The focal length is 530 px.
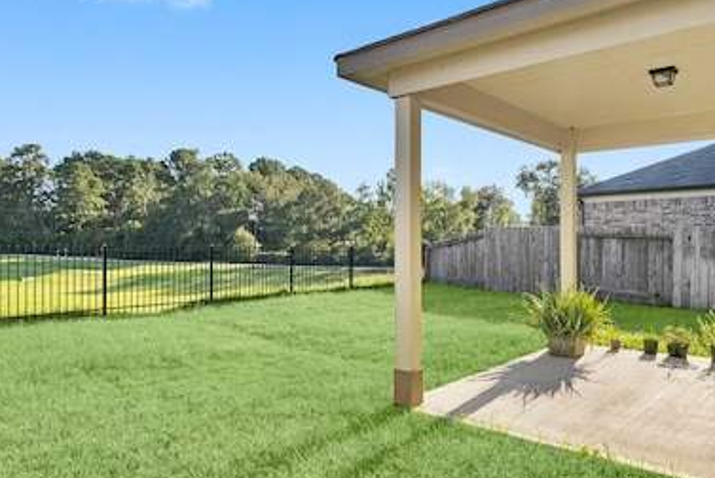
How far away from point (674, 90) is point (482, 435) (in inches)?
130

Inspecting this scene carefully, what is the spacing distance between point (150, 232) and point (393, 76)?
3432 centimetres

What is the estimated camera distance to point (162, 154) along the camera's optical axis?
135 ft

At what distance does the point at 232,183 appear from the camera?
116ft

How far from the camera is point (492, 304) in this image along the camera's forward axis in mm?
9988

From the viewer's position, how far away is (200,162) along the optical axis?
1460 inches

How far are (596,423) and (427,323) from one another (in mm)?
4035

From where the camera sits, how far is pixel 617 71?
3948 millimetres

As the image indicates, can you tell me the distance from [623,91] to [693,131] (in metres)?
1.63

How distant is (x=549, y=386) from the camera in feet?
14.7

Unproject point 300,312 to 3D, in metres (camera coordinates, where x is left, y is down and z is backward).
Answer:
(0.98, 1.22, -8.77)

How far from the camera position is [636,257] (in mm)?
10283

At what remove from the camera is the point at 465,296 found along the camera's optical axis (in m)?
11.0

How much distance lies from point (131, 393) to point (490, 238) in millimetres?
9775

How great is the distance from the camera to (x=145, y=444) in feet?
9.92

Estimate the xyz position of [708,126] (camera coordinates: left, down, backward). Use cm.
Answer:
(-353, -114, -557)

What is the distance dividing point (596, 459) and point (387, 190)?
28173 millimetres

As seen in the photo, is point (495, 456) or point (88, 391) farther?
point (88, 391)

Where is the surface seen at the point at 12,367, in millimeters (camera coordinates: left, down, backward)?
(3267, 1209, -4770)

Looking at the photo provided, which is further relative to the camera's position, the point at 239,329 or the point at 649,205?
the point at 649,205

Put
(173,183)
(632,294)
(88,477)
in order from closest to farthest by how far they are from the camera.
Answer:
(88,477) < (632,294) < (173,183)

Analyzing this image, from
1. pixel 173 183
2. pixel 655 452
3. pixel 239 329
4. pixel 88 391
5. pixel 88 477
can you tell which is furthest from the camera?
pixel 173 183

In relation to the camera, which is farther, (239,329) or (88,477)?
(239,329)
